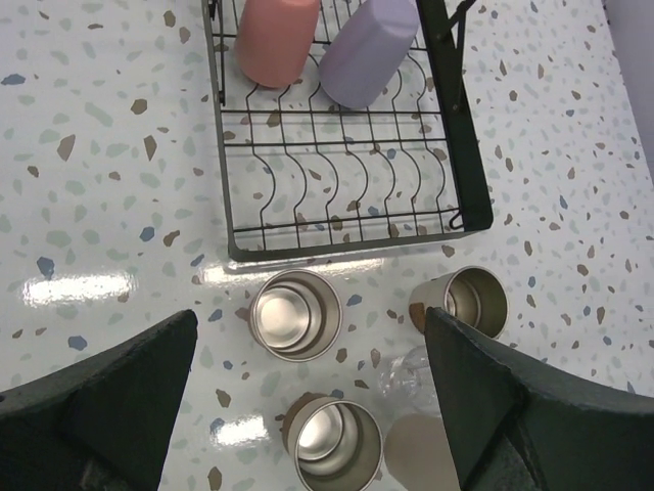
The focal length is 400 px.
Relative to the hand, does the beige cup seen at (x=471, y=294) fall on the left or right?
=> The beige cup seen at (x=471, y=294)? right.
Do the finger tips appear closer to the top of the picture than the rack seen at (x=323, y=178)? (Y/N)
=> N.
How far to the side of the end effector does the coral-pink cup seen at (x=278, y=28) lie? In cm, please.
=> Maybe 3.9 centimeters left.
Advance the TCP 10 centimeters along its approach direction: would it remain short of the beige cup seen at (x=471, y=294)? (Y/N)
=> Y.
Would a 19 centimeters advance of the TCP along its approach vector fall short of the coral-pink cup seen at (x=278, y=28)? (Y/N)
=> Y.
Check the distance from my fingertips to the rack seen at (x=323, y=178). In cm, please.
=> The rack seen at (x=323, y=178) is 32.7 centimeters away.
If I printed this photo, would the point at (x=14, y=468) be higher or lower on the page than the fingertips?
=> The point at (x=14, y=468) is lower in the photo.
